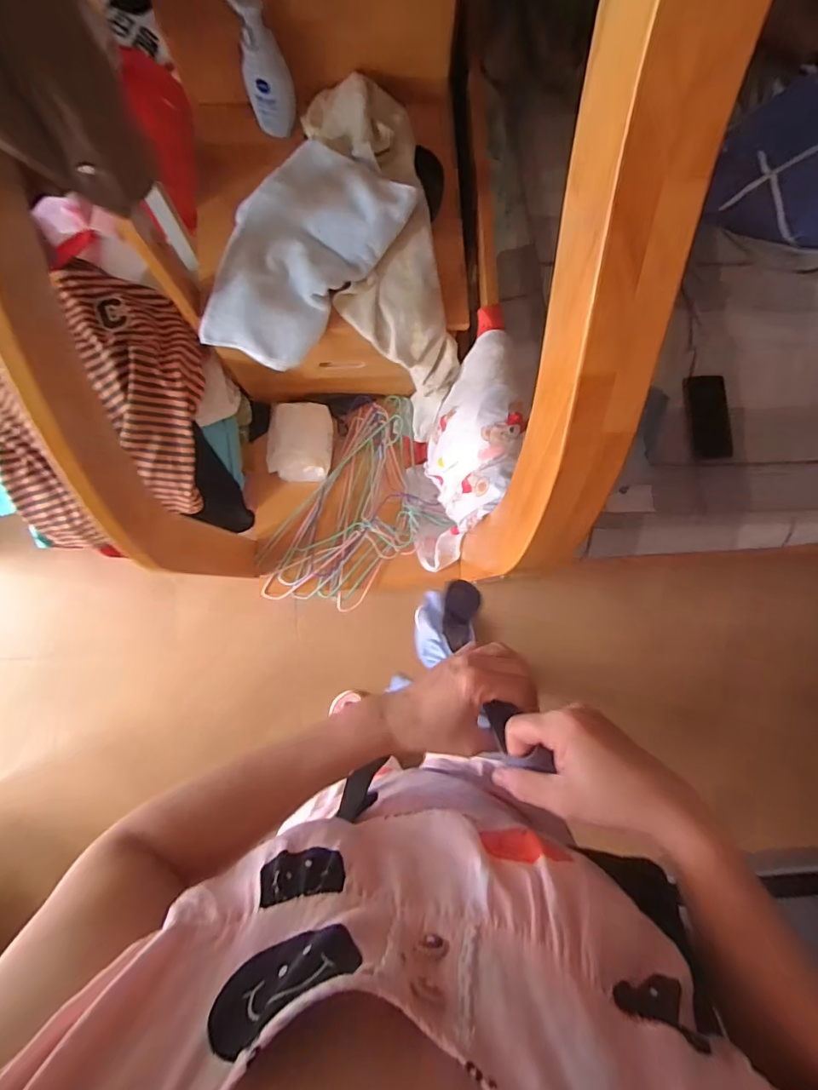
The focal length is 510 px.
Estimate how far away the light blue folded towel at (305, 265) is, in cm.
71.1
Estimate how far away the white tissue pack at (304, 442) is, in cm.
96.4
